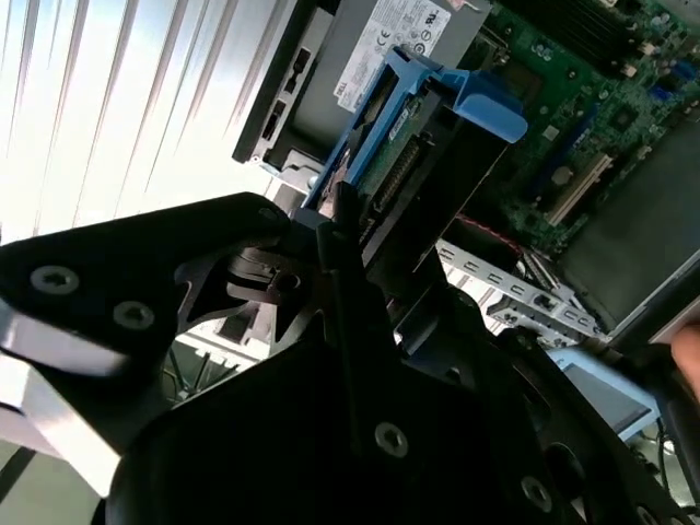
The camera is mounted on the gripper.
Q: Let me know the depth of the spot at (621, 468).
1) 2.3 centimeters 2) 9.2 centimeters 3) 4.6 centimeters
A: 2)
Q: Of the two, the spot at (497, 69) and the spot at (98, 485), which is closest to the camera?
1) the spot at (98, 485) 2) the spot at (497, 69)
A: 1)
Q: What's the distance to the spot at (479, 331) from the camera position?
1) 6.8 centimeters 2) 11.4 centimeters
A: 2)
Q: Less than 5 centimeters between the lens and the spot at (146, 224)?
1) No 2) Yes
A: 1)
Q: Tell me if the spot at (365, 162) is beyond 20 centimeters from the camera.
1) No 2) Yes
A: 1)
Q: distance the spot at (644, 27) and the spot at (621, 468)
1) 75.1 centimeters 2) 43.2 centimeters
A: 2)
